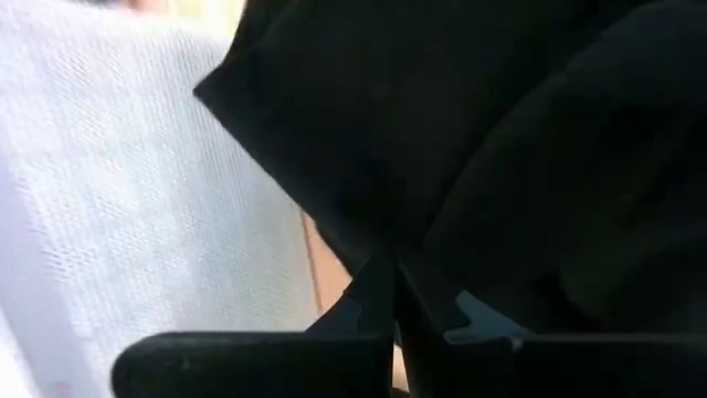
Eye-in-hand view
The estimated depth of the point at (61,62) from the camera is 17.3cm.
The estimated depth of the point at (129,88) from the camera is 20.2cm.
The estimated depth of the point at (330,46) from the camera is 12.5cm.
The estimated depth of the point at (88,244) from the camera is 18.6cm.
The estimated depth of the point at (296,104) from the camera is 12.8cm.
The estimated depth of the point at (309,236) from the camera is 35.2cm.
